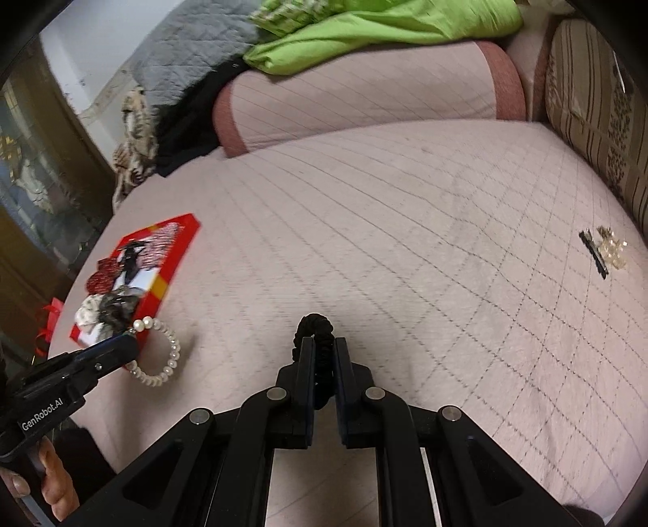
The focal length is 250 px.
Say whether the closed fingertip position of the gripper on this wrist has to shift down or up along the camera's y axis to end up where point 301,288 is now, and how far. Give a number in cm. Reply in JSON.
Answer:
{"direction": "up", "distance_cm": 2.8}

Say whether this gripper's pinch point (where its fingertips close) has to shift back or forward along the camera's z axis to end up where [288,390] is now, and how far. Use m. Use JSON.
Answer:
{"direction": "back", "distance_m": 0.051}

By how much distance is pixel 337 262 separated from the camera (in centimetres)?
25.2

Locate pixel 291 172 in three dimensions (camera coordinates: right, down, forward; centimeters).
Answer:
(-4.8, -18.1, 39.0)

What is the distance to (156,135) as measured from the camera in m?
0.63

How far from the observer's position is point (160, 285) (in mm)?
294

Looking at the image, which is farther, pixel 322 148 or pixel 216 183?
pixel 216 183

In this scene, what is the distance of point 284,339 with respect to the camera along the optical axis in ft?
0.71

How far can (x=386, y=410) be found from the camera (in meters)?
0.06

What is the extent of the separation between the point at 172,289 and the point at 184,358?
0.12 metres

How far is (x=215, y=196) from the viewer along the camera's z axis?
0.44 metres

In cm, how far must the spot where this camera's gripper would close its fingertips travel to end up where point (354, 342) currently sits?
7.3

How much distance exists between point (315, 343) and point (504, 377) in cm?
14.5

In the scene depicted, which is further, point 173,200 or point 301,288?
point 173,200

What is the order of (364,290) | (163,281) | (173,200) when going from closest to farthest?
(364,290) → (163,281) → (173,200)

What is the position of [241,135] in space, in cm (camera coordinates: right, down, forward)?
(-20.1, -36.9, 53.7)

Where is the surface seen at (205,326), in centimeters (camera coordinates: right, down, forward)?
(-12.5, 5.0, 25.0)

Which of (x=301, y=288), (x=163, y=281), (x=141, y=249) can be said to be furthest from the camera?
(x=141, y=249)

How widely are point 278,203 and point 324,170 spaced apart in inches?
3.64

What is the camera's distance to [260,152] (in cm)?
52.0

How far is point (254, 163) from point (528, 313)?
530 mm

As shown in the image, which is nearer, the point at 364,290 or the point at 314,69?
the point at 364,290

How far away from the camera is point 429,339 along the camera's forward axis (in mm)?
176

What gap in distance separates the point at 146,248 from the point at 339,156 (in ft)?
1.18

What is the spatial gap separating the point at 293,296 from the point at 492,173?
30.7 cm

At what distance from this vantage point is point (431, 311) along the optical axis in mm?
190

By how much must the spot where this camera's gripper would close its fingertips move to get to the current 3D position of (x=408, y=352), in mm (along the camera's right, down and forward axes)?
(67, 19, 47)
